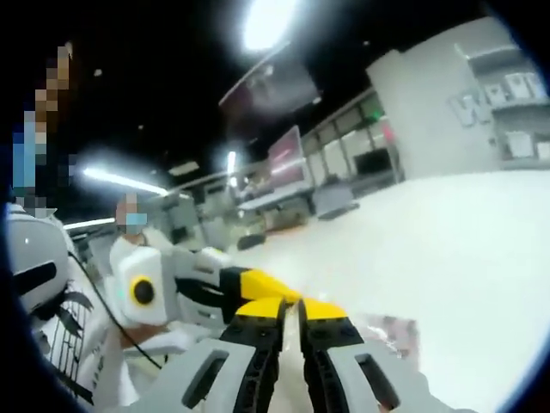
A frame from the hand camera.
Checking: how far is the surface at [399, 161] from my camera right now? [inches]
90.9

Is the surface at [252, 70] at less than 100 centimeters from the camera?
yes

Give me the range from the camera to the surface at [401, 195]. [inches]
25.2

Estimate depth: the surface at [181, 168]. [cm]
410.2

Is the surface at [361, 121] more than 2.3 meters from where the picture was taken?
yes

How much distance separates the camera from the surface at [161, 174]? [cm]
399.9

